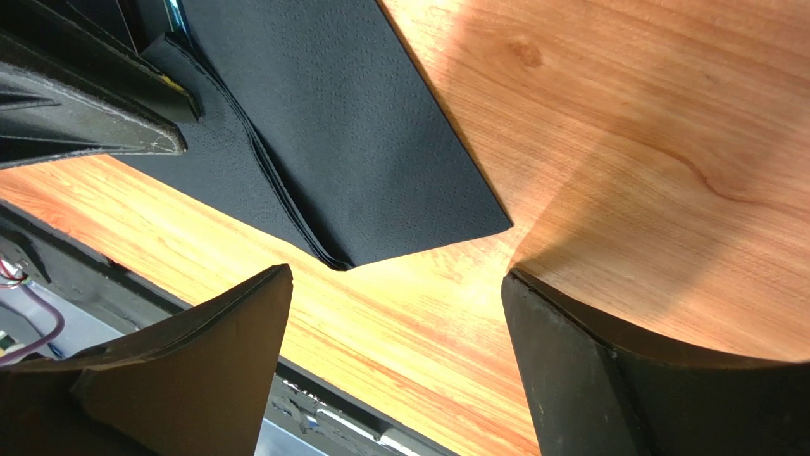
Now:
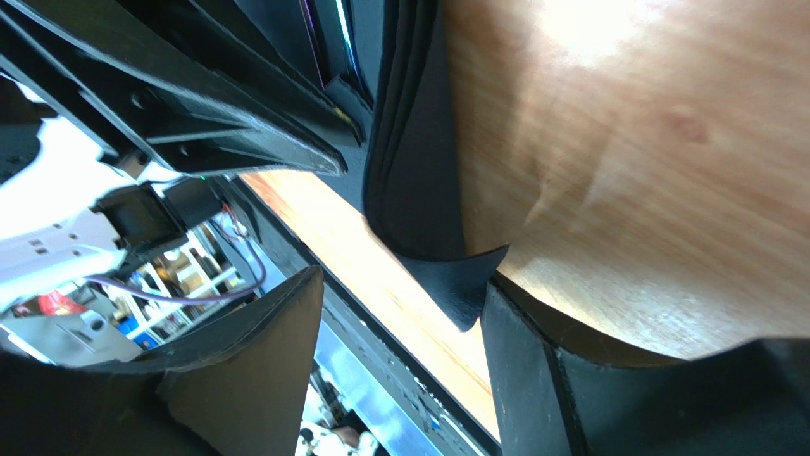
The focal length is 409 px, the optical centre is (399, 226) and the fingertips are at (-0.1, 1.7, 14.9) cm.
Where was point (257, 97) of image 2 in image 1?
[51, 58]
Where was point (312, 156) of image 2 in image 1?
[142, 131]
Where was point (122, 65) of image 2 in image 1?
out of view
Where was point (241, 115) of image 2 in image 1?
[30, 80]
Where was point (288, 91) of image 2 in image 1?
[93, 53]
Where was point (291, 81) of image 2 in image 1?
[96, 40]
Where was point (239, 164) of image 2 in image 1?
[29, 153]
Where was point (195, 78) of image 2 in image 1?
out of view
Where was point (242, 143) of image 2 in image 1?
[29, 124]
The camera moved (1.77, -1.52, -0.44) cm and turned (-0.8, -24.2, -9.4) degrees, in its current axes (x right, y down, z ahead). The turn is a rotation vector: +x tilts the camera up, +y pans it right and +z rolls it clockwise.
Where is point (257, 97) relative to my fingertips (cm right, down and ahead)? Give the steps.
Same point in image 1: (51, 58)
Lens distortion: small
With the camera's turn undone = (51, 58) rotated by (0.8, 24.2, 9.4) degrees = (303, 54)
Disparity in x = 303 − 257 = 46 px
Pixels from centre = 303 − 399 = -96 px
Depth = (focal length × move right − pixels from centre × move ahead) / disparity = (409 × 1.77 − (-96) × (-0.44)) / 46 = (723.93 − 42.24) / 46 = 681.69 / 46 = 14.8 cm
Right of the camera = (x − centre x) × depth / focal length = (257 − 399) × 14.8 / 409 = -5.1 cm
Down from the camera = (y − centre y) × depth / focal length = (97 − 226) × 14.8 / 409 = -4.7 cm
Offset = (right, down, depth) − fingertips = (-5.1, -4.7, 14.8) − (-0.1, 1.7, 14.9) = (-5.0, -6.4, -0.1) cm
Between the fingers? no
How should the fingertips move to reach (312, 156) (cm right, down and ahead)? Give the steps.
Same point in image 1: (142, 131)
Lens distortion: small
With the camera's turn undone = (142, 131) rotated by (0.8, 24.2, 9.4) degrees = (357, 116)
Disparity in x = 357 − 312 = 45 px
Pixels from centre = 357 − 399 = -42 px
Depth = (focal length × move right − pixels from centre × move ahead) / disparity = (409 × 1.77 − (-42) × (-0.44)) / 45 = (723.93 − 18.48) / 45 = 705.45 / 45 = 15.7 cm
Right of the camera = (x − centre x) × depth / focal length = (312 − 399) × 15.7 / 409 = -3.3 cm
Down from the camera = (y − centre y) × depth / focal length = (156 − 226) × 15.7 / 409 = -2.7 cm
Offset = (right, down, depth) − fingertips = (-3.3, -2.7, 15.7) − (-0.1, 1.7, 14.9) = (-3.2, -4.4, 0.8) cm
Between the fingers? no
